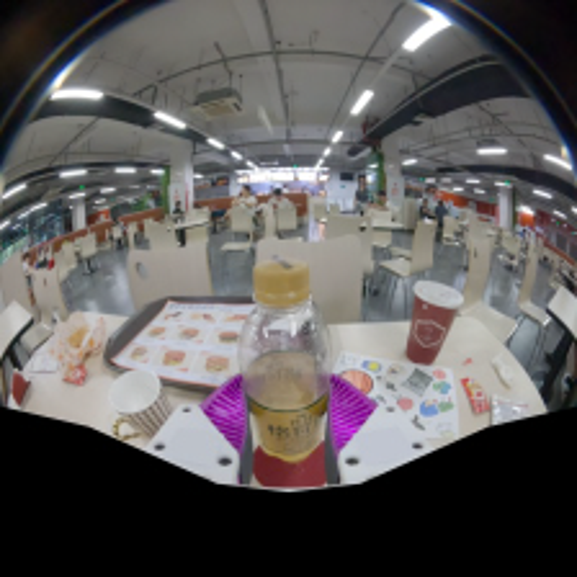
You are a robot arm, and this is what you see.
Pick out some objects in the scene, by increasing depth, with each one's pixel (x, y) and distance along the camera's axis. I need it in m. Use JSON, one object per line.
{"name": "striped white mug", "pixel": [140, 400], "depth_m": 0.193}
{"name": "sticker sheet", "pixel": [426, 395], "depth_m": 0.256}
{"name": "red paper cup", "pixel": [436, 305], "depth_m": 0.271}
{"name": "sticker sheet", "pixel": [197, 343], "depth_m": 0.380}
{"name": "brown serving tray", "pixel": [135, 323], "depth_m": 0.414}
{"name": "white chair", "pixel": [173, 271], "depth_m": 0.692}
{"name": "white chair", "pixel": [336, 274], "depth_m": 0.715}
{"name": "white chair", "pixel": [423, 238], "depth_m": 1.530}
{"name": "white chair", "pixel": [158, 235], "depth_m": 2.042}
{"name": "white chair", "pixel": [194, 233], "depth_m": 3.063}
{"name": "white chair", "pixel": [240, 217], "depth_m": 3.570}
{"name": "white chair", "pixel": [287, 220], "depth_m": 3.862}

